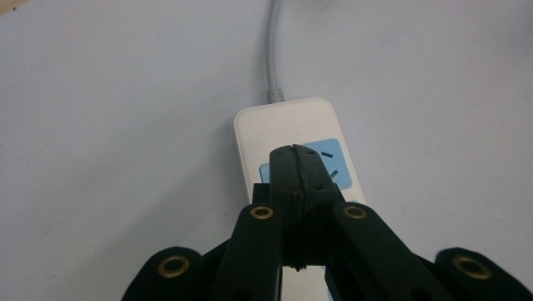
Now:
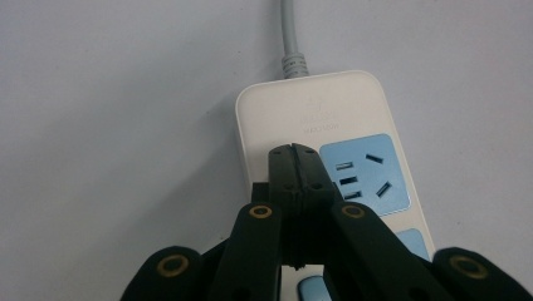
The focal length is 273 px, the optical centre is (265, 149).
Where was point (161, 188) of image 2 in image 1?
[184, 181]
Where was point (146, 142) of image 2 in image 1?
[173, 150]
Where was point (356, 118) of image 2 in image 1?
[314, 128]
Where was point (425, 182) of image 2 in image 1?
[373, 175]
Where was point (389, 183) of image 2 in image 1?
[337, 171]
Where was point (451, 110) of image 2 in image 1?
[392, 124]
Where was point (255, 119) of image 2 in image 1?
[247, 131]
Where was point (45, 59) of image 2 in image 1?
[105, 97]
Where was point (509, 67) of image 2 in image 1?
[435, 92]
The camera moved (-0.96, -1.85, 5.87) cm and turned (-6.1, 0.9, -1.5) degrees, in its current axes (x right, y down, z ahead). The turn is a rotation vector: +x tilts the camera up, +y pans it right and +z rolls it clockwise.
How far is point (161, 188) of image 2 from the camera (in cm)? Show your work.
Match in image 1: (184, 181)
Lens distortion: small
With the camera's turn undone = (184, 181) rotated by (6.1, -0.9, 1.5) degrees = (179, 150)
Parallax in y = 150 - 188 = -38 px
Pixels from centre = 150 - 149 = 1 px
Depth = (focal length × move down - pixels from centre × move ahead) / parallax = (273 × (-1.85) - 1 × 5.87) / (-38) = (-505.05 - 5.87) / (-38) = -510.92 / (-38) = 13.4 cm
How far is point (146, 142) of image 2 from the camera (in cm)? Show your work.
Match in image 1: (173, 150)
Lens distortion: small
With the camera's turn undone = (173, 150) rotated by (6.1, -0.9, 1.5) degrees = (168, 118)
Parallax in y = 118 - 142 = -24 px
Pixels from centre = 118 - 149 = -31 px
Depth = (focal length × move down - pixels from centre × move ahead) / parallax = (273 × (-1.85) - (-31) × 5.87) / (-24) = (-505.05 - (-181.97)) / (-24) = -323.08 / (-24) = 13.5 cm
